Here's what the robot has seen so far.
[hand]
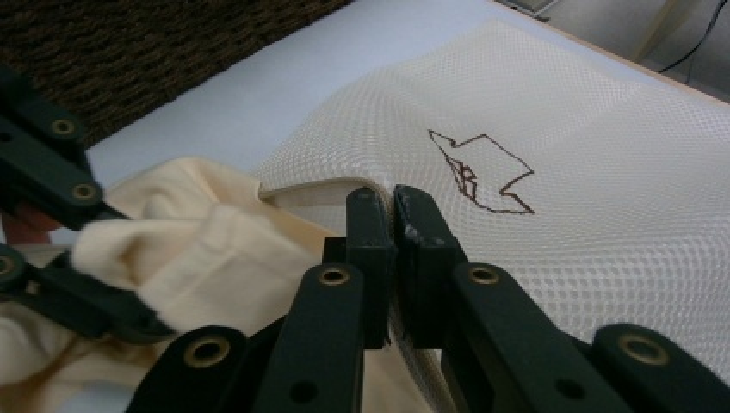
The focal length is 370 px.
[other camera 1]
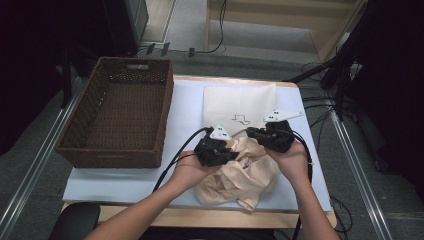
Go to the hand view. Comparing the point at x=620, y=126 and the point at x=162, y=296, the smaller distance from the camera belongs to the point at x=162, y=296.
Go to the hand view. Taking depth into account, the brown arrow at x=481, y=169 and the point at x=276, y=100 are 18 cm apart.
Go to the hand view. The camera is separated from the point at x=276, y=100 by 31 cm.
